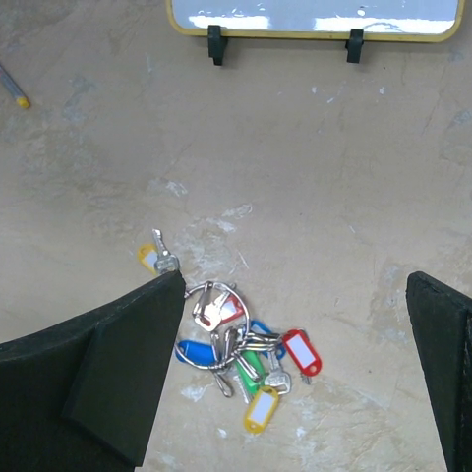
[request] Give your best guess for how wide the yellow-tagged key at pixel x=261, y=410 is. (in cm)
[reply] 2.3 cm.
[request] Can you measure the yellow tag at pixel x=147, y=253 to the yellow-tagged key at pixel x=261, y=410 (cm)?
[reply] 19.9 cm.
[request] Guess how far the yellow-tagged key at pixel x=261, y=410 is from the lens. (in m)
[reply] 0.370 m.
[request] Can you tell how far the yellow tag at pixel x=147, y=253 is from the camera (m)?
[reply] 0.409 m.
